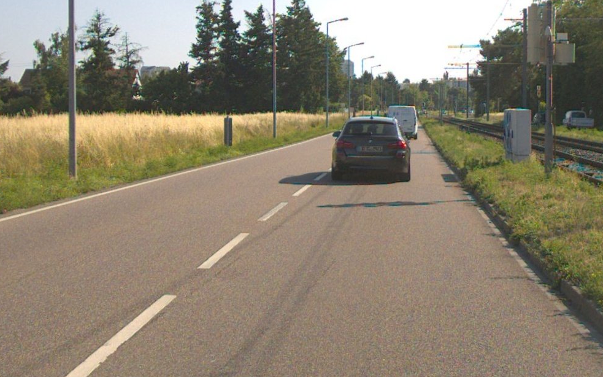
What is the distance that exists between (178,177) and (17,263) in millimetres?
14083

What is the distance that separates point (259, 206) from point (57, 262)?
22.1 feet

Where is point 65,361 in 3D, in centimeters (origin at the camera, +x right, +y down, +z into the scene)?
(-147, 103, 644)

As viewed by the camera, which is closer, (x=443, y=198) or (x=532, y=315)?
(x=532, y=315)

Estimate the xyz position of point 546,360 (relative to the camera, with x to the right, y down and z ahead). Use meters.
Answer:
(1.59, 1.07, 6.43)

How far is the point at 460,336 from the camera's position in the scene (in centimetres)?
714

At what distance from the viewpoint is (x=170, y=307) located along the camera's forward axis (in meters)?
8.16

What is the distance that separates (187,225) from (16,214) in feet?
9.97

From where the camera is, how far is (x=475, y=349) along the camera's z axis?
22.0 ft

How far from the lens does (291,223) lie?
14518mm

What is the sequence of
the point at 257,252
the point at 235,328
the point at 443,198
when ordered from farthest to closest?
the point at 443,198 → the point at 257,252 → the point at 235,328

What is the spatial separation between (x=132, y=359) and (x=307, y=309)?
198cm

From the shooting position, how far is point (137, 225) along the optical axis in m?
14.0

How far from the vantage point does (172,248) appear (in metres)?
11.8

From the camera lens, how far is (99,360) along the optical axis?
21.1 ft

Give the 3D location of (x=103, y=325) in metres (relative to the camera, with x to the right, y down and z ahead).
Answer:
(-1.45, 0.95, 7.49)

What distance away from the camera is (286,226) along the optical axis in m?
14.0

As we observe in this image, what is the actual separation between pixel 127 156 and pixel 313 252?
1651 cm

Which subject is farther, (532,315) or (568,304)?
(568,304)

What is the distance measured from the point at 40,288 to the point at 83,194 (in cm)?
1001

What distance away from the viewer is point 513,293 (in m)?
8.78

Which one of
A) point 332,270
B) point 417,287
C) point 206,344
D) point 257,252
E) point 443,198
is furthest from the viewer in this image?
point 443,198

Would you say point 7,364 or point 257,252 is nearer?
point 7,364
